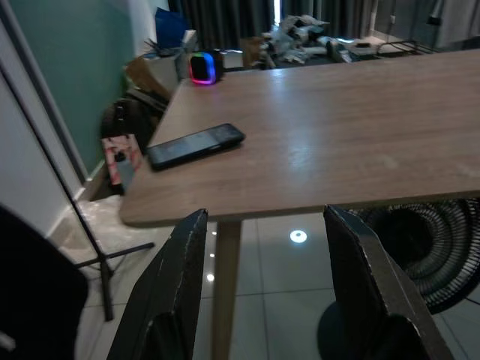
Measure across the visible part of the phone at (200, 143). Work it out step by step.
Physical size ≈ 14.5 cm
Opposite edges: (149, 160), (240, 131)
Apparent size = sqrt((240 - 149)^2 + (160 - 131)^2) = 96 px
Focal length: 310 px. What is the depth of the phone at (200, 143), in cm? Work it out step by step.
Distance from the camera = focal length * physical size / apparent size = 310 * 14.5 / 96 = 46.8 cm
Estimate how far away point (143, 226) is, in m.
0.347
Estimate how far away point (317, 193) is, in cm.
36.0
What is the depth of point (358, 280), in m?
0.078
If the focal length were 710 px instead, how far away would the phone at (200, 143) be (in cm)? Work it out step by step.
Distance from the camera = focal length * physical size / apparent size = 710 * 14.5 / 96 = 107.2 cm
